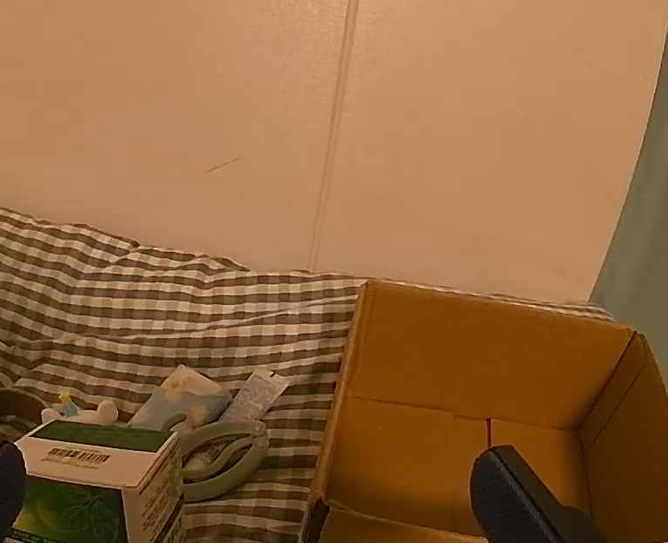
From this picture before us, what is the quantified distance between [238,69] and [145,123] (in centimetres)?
10.3

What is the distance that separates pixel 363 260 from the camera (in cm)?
56.1

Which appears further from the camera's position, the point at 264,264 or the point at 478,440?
the point at 264,264

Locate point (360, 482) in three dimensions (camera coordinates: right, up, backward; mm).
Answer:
(21, -144, -351)

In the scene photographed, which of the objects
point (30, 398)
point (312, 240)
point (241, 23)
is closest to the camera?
point (30, 398)

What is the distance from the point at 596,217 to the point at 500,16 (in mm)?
248

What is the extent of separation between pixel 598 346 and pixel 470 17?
31.0 cm

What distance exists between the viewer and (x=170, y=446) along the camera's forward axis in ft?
0.876

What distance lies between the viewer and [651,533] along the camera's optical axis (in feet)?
0.887

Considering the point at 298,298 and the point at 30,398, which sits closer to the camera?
the point at 30,398

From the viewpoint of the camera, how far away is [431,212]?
545mm

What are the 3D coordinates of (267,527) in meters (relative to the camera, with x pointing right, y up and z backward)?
(-0.038, -0.161, -0.311)

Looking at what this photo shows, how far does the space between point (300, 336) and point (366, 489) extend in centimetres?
14.7

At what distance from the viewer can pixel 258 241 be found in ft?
1.770

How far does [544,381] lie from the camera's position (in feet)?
1.313

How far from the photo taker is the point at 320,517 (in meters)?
0.241

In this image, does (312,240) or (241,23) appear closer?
(241,23)

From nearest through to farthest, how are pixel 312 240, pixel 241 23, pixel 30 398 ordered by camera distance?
pixel 30 398, pixel 241 23, pixel 312 240

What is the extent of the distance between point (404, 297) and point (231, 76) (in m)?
0.256

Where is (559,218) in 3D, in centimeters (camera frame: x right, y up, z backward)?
(25.2, 5.9, -56.0)

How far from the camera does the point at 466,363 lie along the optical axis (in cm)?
39.8

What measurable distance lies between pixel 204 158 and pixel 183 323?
6.35 inches

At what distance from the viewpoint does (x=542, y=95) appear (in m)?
0.496
